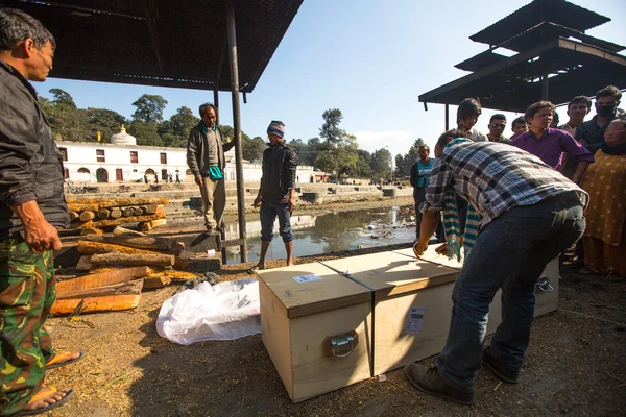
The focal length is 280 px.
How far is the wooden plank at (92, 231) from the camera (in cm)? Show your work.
Edges: (81, 230), (103, 230)
Real size ≈ 35.3 cm
Size in pixels = 103 - 81 = 22 px
Distance from the camera = focal length * real size / size in pixels = 280 * 35.3 / 22 = 449.3 cm
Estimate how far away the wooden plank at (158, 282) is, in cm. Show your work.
Edges: (143, 282), (171, 281)
Real size ≈ 34.5 cm
Size in pixels = sqrt((171 - 143)^2 + (282 - 281)^2) = 28 px
Distance from the camera = focal length * real size / size in pixels = 280 * 34.5 / 28 = 345.0 cm
